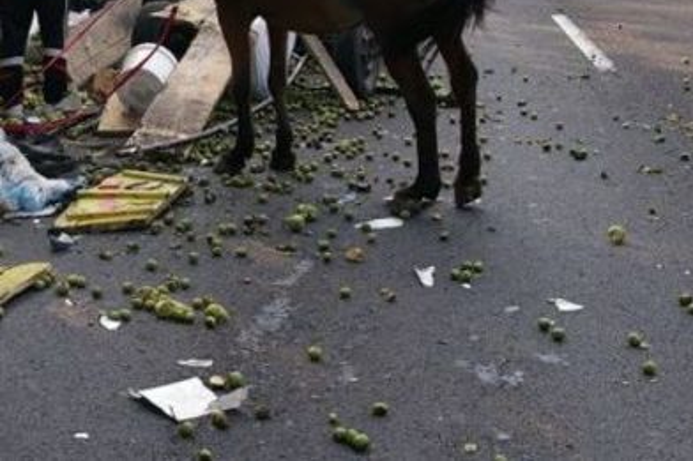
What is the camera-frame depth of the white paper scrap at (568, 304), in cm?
547.3
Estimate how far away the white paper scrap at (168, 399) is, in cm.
451.2
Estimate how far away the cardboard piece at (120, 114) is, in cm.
825.0
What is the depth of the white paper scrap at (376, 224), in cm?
660.9
